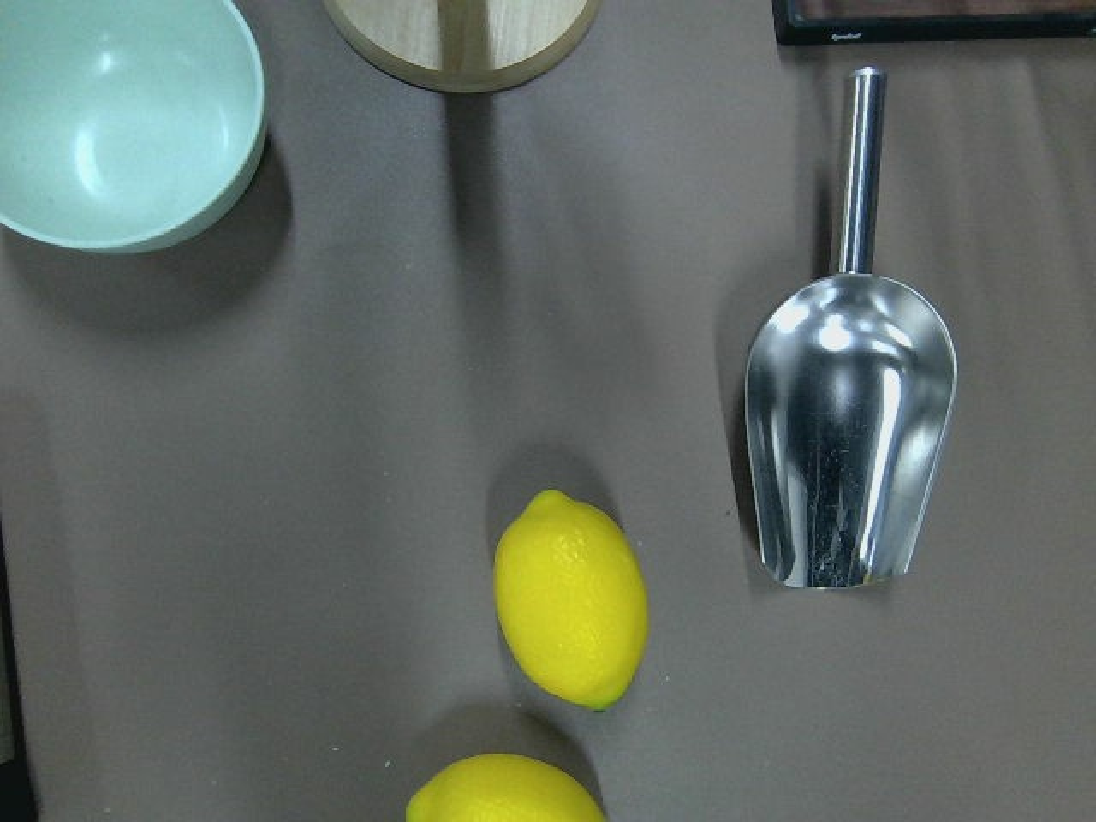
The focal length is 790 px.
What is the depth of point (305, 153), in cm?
39.1
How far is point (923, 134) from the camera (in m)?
0.415
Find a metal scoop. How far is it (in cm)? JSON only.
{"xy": [850, 372], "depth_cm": 36.4}
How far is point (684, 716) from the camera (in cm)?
37.3
